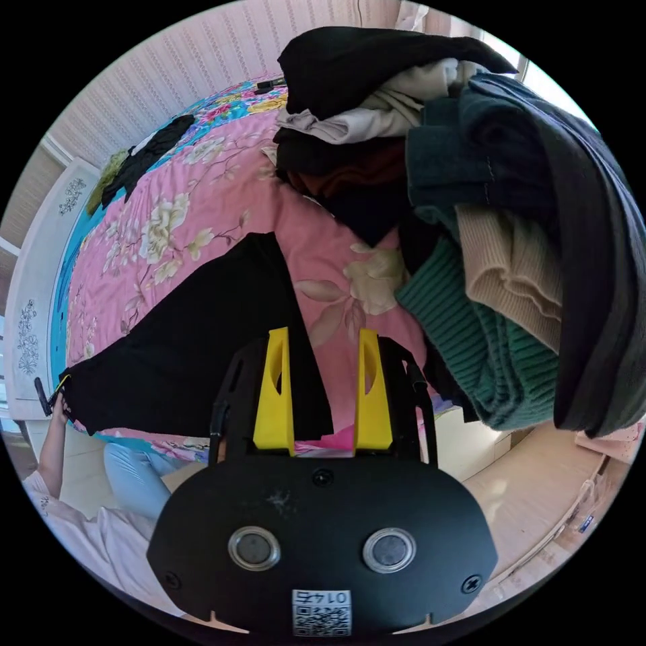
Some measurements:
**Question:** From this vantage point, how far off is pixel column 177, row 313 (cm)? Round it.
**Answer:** The camera is 25 cm from pixel column 177, row 313.

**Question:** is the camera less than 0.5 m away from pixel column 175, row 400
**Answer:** yes

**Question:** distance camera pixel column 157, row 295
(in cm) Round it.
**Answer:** The camera is 26 cm from pixel column 157, row 295.

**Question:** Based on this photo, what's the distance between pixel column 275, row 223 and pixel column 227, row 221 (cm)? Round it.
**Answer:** I get 9 cm.

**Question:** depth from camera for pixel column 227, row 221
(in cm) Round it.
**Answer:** Roughly 27 cm from the viewpoint.

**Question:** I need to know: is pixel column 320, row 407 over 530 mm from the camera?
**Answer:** no

